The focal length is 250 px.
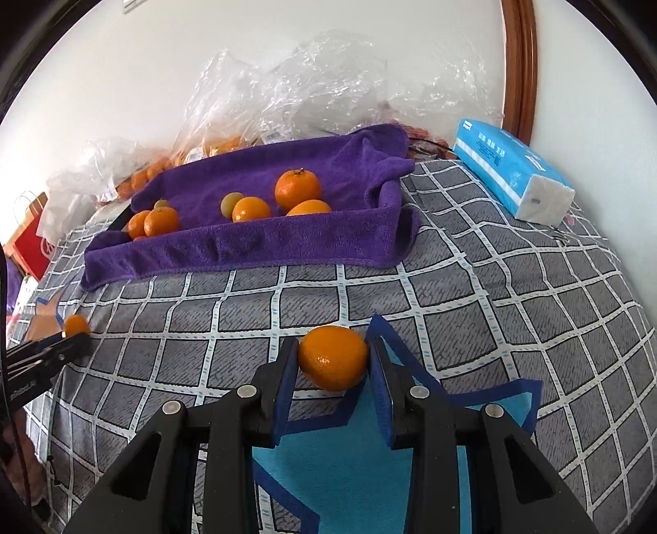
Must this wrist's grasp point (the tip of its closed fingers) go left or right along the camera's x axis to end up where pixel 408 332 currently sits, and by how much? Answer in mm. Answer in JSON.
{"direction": "right", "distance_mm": 41}

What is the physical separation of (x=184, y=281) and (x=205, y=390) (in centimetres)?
10.4

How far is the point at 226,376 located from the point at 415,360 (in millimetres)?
105

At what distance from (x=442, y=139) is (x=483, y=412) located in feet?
1.332

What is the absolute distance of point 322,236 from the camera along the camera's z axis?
6.71 inches

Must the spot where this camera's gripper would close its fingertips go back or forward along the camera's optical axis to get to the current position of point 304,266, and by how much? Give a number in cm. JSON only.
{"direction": "forward", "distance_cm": 5.3}

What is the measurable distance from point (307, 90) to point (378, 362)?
1.190 ft

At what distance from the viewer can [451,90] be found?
296mm

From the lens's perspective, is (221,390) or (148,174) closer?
(221,390)

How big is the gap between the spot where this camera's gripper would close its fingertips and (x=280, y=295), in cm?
5.7

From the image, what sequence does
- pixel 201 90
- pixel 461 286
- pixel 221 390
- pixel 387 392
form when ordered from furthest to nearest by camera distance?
pixel 201 90 > pixel 461 286 > pixel 221 390 > pixel 387 392

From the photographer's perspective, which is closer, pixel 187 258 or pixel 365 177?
pixel 187 258

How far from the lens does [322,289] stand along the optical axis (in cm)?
16.7

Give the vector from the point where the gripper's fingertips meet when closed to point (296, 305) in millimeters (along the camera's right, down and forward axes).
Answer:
(-24, -20, 29)

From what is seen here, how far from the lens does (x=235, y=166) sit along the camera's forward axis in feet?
1.034

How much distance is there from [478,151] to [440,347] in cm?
24.3

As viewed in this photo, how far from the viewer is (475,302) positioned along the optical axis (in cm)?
13.2

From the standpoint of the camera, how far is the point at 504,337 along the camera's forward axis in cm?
11.1

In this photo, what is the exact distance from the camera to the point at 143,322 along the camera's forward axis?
0.156 metres

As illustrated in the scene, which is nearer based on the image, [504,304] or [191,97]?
[504,304]

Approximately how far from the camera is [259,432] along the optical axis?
0.064 metres

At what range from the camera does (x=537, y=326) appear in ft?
0.400

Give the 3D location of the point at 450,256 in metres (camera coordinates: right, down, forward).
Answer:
(0.081, -0.017, 0.163)

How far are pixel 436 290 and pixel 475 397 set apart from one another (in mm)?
70

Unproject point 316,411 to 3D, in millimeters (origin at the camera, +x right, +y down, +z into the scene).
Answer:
(-8, 63, 110)

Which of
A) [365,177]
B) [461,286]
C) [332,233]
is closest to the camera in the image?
[461,286]

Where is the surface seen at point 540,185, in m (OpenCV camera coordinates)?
(0.193, -0.088, 0.163)
